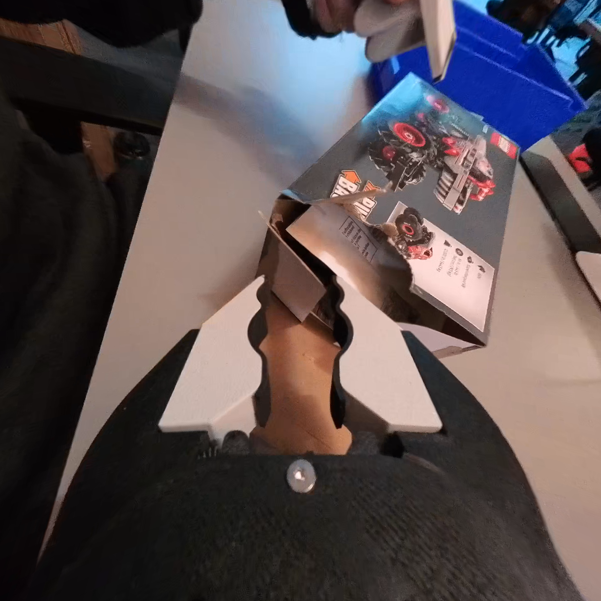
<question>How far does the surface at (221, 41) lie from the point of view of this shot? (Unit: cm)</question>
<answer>~35.1 cm</answer>
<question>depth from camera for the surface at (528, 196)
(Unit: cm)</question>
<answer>~42.6 cm</answer>
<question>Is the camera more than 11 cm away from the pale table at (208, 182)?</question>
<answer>yep</answer>
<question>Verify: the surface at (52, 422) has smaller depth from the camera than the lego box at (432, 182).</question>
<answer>yep</answer>
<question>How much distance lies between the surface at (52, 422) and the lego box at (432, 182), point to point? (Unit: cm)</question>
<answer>~29.4 cm</answer>
